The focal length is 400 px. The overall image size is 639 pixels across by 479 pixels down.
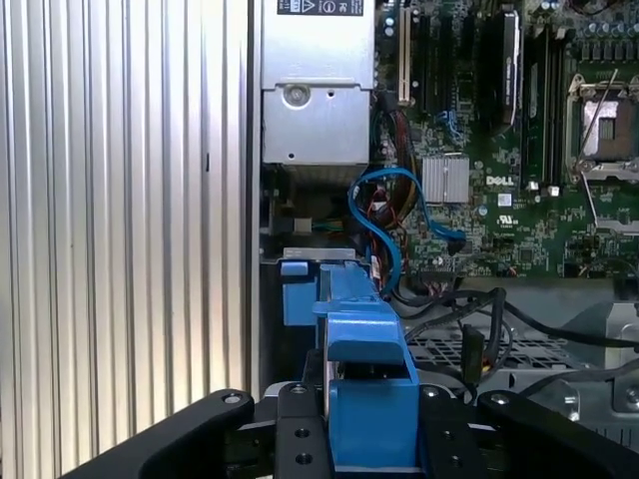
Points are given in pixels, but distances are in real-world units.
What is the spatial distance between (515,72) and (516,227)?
0.14 meters

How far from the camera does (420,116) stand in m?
0.37

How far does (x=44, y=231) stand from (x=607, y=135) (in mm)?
562

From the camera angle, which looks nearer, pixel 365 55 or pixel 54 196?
pixel 365 55

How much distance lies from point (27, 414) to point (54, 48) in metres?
0.37

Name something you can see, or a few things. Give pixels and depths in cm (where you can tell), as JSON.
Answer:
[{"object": "blue cable", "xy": [388, 246]}, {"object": "motherboard", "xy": [519, 200], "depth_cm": 37.6}]

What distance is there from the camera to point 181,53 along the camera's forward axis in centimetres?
39.2

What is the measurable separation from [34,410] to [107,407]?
0.256 ft

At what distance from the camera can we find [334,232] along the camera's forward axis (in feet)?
1.06

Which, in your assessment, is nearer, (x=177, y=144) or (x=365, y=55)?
(x=365, y=55)

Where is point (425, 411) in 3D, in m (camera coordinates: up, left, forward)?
(-0.045, -0.029, 0.107)

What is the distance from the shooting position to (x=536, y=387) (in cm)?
28.0

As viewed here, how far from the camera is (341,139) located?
0.759 feet

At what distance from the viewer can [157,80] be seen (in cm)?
39.2

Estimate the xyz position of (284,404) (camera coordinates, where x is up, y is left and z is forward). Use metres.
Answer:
(-0.045, 0.010, 0.110)

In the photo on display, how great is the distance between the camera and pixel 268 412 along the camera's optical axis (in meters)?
0.12

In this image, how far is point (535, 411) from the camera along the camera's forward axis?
0.10m
